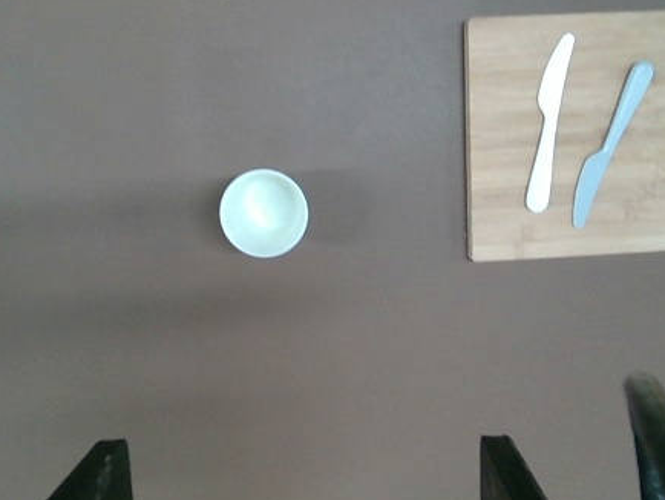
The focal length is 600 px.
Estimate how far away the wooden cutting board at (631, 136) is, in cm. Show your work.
Actual span ≈ 23.9 cm
Edge pixels: (627, 12), (636, 252)
Apparent span = √((636 - 627)² + (252 - 12)²) = 240 px
Depth = focal length × actual span / apparent span = 600 × 23.9 / 240 = 59.8 cm
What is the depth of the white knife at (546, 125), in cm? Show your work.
Actual span ≈ 16.7 cm
Edge pixels: (533, 210), (560, 39)
Apparent span = √((560 - 533)² + (210 - 39)²) = 173 px
Depth = focal length × actual span / apparent span = 600 × 16.7 / 173 = 57.9 cm
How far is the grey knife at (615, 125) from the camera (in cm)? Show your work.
Actual span ≈ 16.7 cm
Edge pixels: (573, 217), (645, 61)
Apparent span = √((645 - 573)² + (217 - 61)²) = 172 px
Depth = focal length × actual span / apparent span = 600 × 16.7 / 172 = 58.3 cm
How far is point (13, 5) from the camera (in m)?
0.55
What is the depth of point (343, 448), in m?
0.64
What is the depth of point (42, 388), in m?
0.61
